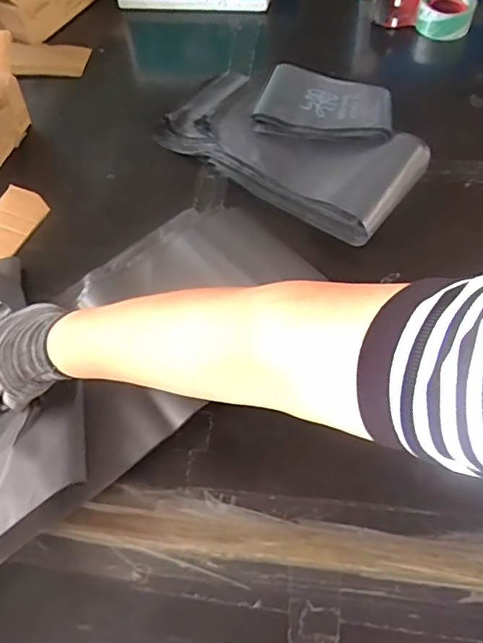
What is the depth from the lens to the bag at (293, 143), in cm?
79.6
